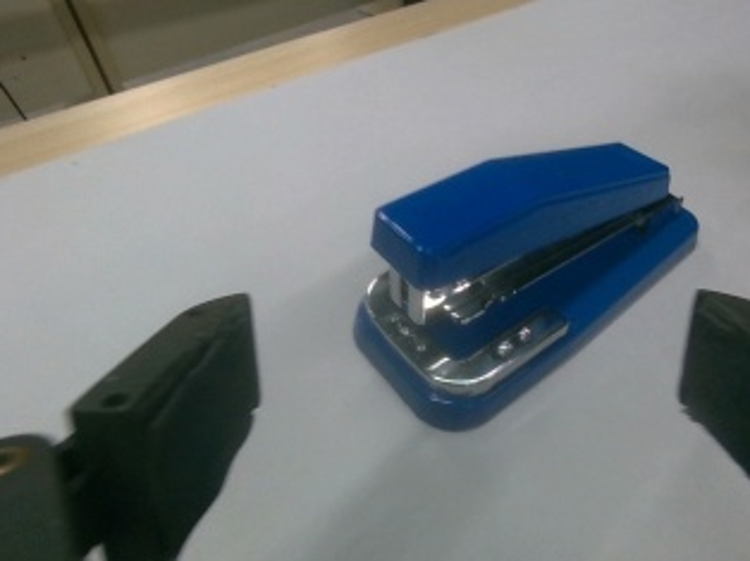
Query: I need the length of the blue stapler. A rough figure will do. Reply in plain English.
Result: It's about 12cm long.
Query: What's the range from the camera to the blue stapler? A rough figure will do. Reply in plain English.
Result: Approximately 15cm.
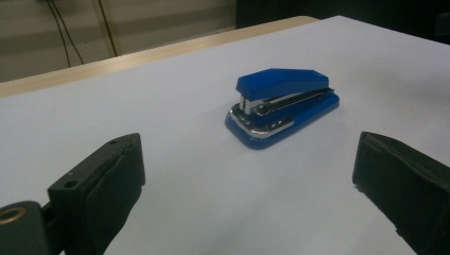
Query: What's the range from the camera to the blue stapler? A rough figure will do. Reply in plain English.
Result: Approximately 23cm.
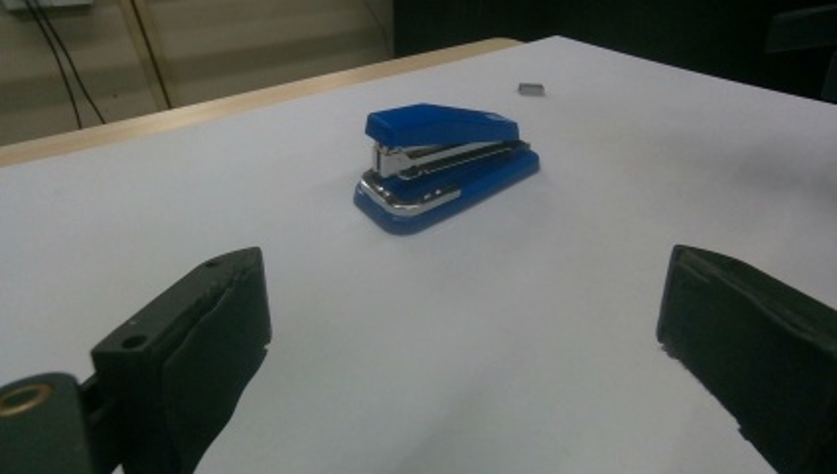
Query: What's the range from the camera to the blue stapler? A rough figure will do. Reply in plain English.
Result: Approximately 27cm.
